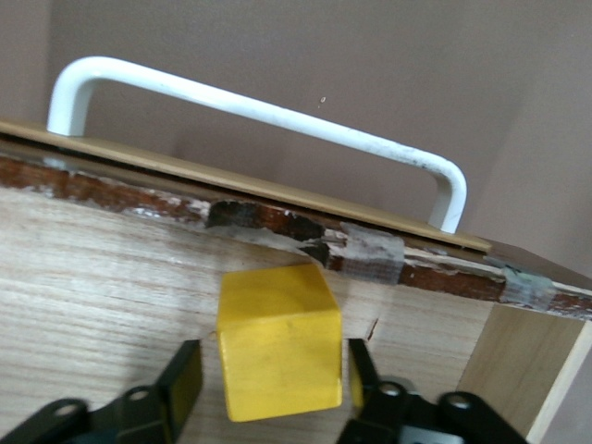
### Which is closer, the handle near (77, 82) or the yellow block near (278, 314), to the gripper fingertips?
Between the handle near (77, 82) and the yellow block near (278, 314), the end effector is closest to the yellow block.

